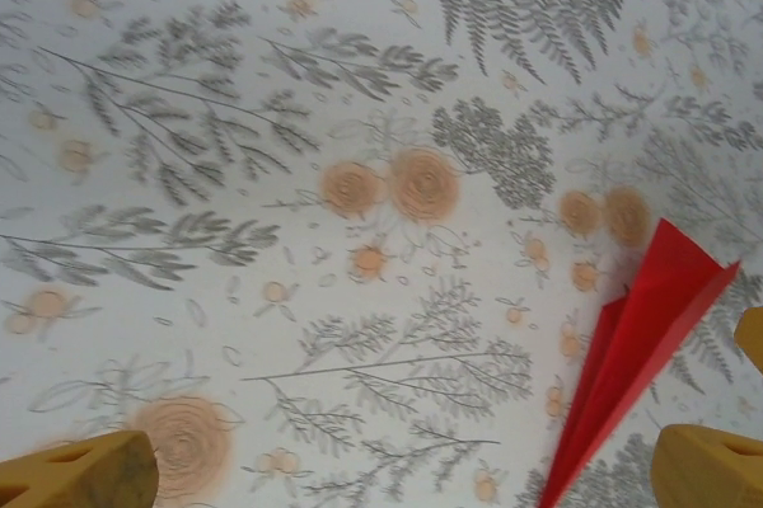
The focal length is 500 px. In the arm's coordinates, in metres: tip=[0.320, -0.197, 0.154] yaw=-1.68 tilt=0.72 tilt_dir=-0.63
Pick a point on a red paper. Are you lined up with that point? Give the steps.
Red paper: pixel (642, 329)
Going straight down, the gripper lands at: (274, 395)
Gap right in the image ≈ 0.211 m
Gap up in the image ≈ 0.029 m
Image right, in the arm's axes = (cos(yaw), sin(yaw)) = (cos(-1.68), sin(-1.68)) = (-0.109, -0.994)
Image up, in the arm's axes = (-sin(yaw), cos(yaw)) = (0.994, -0.109)
Move = gap right × image right + gap up × image up = 0.211 × (-0.109, -0.994) + 0.029 × (0.994, -0.109) = (0.006, -0.213) m
Goal = tip + move = (0.320, -0.197) + (0.006, -0.213) = (0.326, -0.410) m
Length of the move = √(0.006² + (-0.213)²) = 0.213 m
Lined up (within 0.02 m)? 0.213 ≥ 0.02, so no
